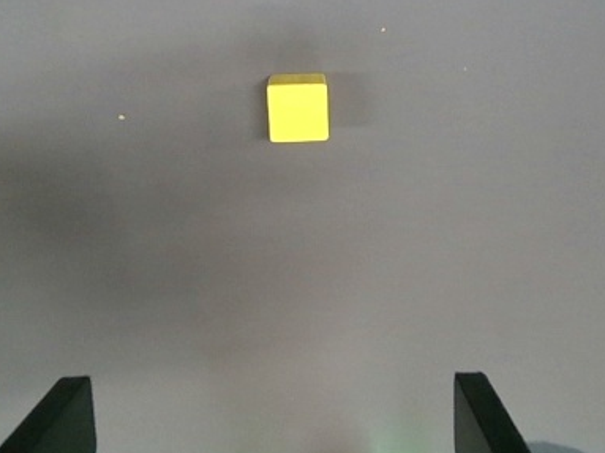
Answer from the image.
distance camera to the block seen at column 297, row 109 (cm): 51
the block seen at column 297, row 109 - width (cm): 5
